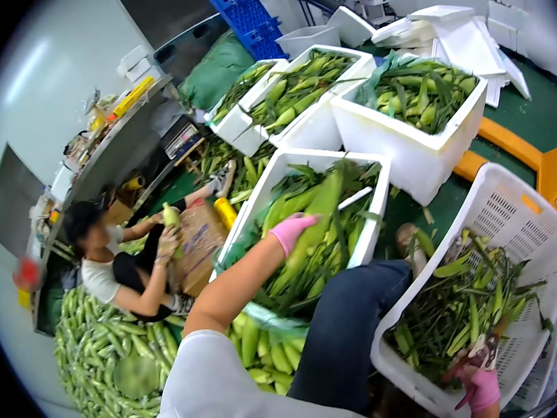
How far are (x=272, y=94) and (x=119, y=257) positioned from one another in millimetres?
1045

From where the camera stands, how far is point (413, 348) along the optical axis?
478 millimetres

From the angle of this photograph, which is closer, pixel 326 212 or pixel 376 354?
pixel 376 354

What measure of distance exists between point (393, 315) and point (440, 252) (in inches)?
7.35

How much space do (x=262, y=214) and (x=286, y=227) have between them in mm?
370

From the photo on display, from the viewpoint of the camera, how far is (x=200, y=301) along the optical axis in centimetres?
35.2

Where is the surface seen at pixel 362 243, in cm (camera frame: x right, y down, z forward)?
(22.0, 9.3, 53.0)

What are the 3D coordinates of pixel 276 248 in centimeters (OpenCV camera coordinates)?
(-0.4, 8.3, 44.6)

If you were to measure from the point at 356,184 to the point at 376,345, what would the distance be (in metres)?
0.477

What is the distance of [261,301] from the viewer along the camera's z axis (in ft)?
1.936

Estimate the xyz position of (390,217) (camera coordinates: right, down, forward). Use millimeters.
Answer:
(480, 40, 830)

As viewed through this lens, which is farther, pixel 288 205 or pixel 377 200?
pixel 288 205

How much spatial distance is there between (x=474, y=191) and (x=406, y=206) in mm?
429

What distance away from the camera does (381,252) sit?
774mm

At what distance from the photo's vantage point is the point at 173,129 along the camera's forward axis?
1733mm

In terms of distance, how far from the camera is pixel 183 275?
88.0 cm

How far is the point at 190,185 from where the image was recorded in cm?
170.3

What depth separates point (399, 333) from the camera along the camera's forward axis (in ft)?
1.726

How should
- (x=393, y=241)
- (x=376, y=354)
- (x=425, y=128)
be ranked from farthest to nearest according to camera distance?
(x=393, y=241), (x=425, y=128), (x=376, y=354)

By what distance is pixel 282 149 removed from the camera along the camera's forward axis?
837 millimetres

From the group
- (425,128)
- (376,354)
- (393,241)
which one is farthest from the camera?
(393,241)

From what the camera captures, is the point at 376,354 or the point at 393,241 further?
the point at 393,241

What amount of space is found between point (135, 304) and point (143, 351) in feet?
1.614
